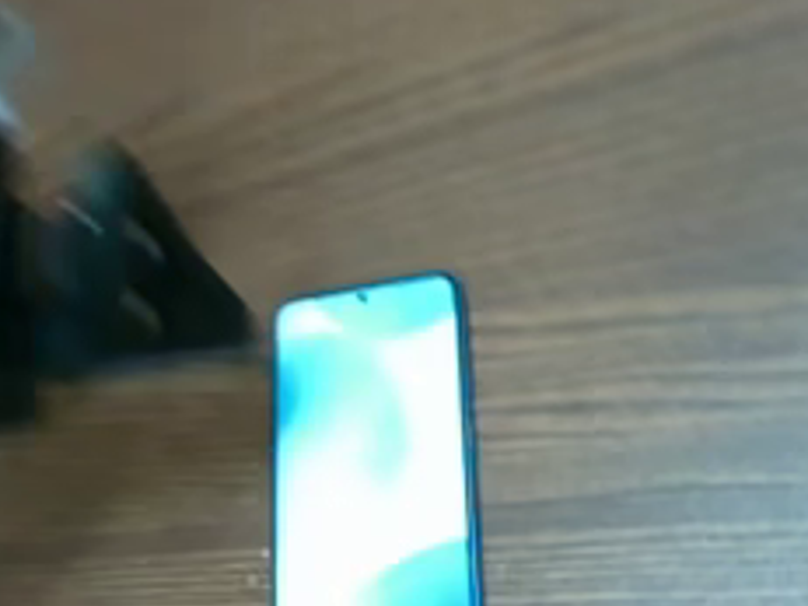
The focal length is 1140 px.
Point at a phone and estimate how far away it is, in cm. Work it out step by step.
Pixel: (379, 562)
Edges: (273, 504), (473, 493)
Size in pixels = √((473 - 273)² + (504 - 493)²) = 200 px
Actual size ≈ 7.5 cm
Distance = focal length × actual size / size in pixels = 1140 × 7.5 / 200 = 42.8 cm
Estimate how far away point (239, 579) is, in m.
0.41
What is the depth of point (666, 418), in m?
0.39
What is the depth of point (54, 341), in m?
0.30
